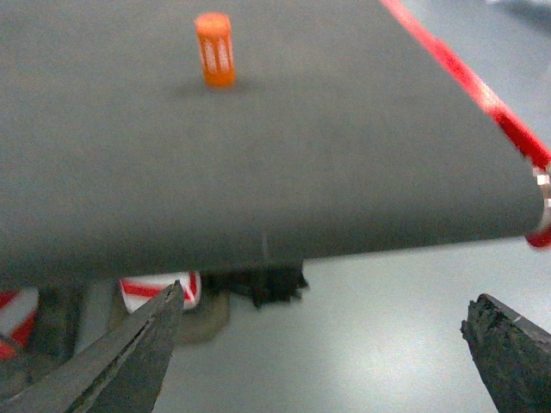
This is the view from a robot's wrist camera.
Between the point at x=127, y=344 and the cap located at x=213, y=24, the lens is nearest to the point at x=127, y=344.
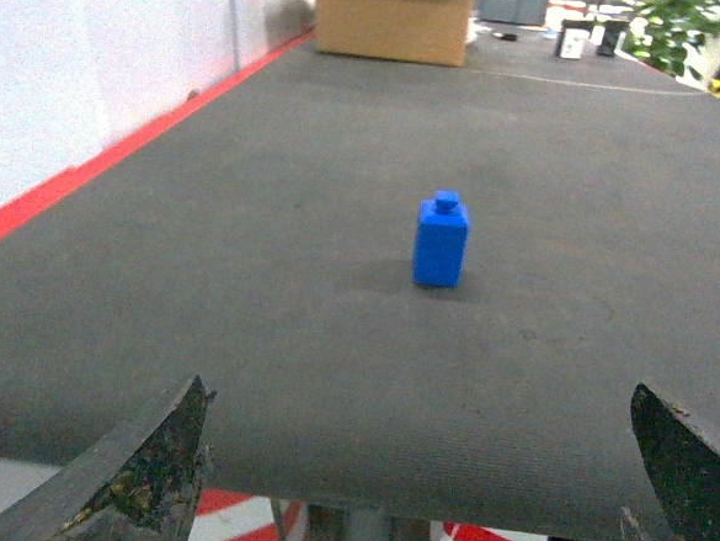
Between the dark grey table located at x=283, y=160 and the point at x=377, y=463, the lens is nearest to the point at x=377, y=463.
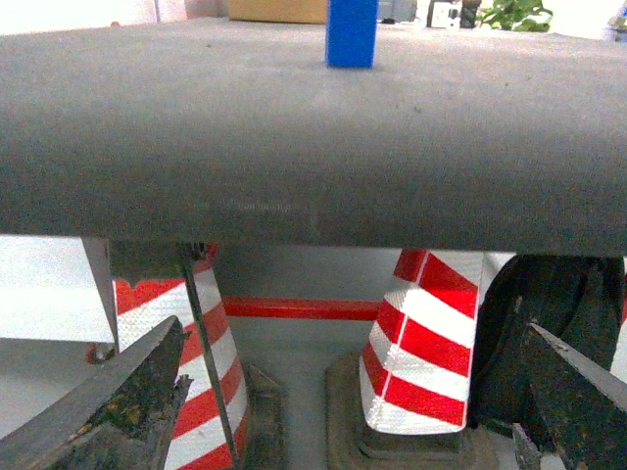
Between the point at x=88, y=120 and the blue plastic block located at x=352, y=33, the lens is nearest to the point at x=88, y=120.
